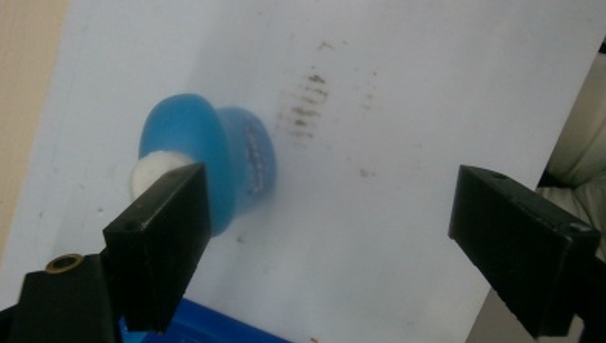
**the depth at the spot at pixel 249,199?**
34.0 cm

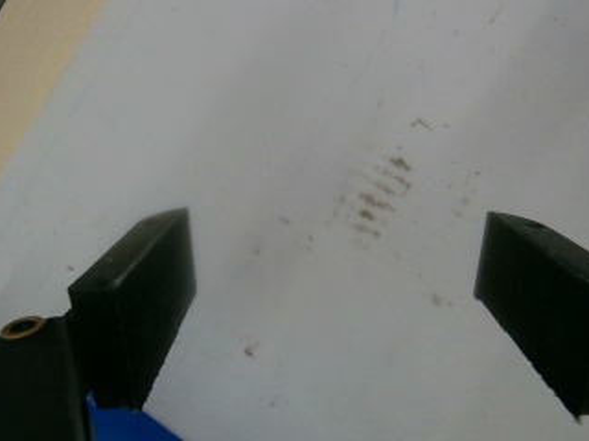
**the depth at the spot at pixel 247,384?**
29.9 cm

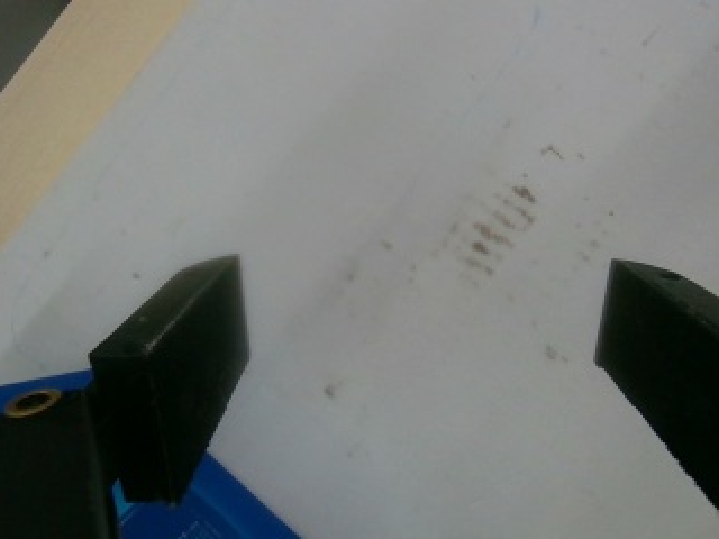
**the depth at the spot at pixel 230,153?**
33.7 cm

